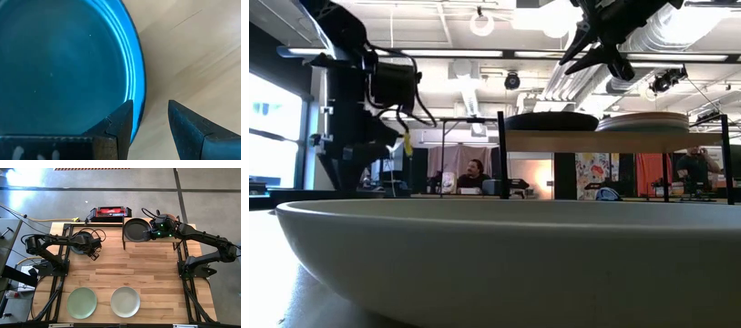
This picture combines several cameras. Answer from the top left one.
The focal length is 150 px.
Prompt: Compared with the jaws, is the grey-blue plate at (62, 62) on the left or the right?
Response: left

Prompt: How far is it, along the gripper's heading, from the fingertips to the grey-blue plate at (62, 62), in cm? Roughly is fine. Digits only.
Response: 4

